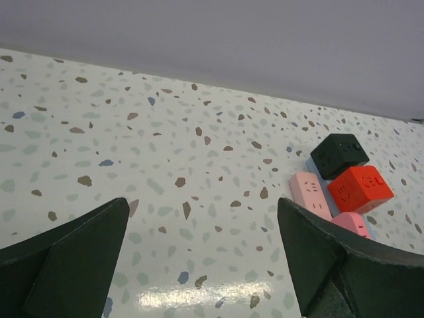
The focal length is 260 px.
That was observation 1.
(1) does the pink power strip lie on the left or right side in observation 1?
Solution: Right.
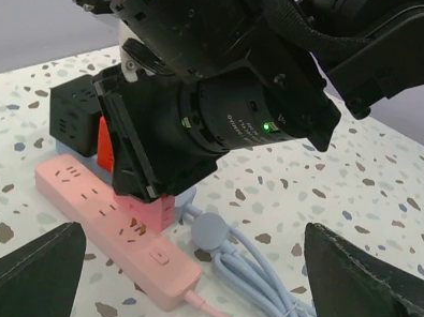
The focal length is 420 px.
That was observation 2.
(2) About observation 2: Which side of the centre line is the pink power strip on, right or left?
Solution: Left.
